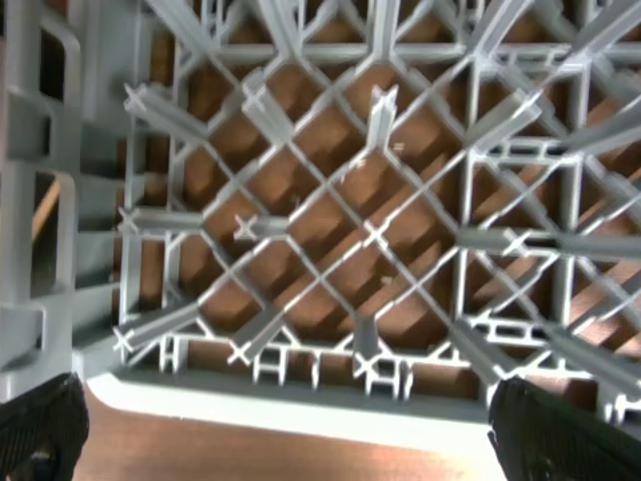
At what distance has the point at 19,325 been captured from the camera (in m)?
0.192

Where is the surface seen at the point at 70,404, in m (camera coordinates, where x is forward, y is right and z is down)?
(0.085, -0.051, 0.034)

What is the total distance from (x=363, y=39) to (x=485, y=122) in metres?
0.095

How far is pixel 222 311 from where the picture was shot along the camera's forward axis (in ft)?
0.904

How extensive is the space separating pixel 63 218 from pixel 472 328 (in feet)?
0.732

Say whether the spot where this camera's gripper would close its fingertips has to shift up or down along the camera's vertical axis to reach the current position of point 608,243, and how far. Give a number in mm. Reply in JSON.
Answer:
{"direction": "up", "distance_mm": 33}

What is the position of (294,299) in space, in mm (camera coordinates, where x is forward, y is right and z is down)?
(262, -16, 36)

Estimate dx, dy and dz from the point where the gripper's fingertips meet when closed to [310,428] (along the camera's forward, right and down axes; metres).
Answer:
(0.147, 0.001, 0.070)

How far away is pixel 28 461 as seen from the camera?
0.072 m

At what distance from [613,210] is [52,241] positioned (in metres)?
0.337

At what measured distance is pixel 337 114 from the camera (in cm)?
26.6

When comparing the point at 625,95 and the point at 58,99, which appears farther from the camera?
the point at 625,95

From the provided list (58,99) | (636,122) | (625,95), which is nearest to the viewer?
(636,122)

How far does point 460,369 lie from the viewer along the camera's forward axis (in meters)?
0.262

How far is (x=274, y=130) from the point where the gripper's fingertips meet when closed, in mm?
154

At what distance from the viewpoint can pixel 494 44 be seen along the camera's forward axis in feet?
0.747

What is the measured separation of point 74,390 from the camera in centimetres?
8.6

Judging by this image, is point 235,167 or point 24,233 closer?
point 24,233

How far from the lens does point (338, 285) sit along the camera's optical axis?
0.883 ft

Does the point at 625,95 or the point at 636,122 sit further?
the point at 625,95

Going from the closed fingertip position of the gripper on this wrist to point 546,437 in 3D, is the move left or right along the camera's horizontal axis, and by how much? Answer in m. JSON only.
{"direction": "right", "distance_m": 0.047}

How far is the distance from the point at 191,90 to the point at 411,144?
0.469ft

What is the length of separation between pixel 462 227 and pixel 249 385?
15.4 cm

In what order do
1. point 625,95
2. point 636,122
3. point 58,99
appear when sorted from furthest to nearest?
point 625,95 > point 58,99 > point 636,122

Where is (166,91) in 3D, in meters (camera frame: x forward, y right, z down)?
(0.260, -0.095, -0.092)

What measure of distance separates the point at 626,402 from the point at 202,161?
27.7cm

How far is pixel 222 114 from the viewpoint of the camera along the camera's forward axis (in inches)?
10.10
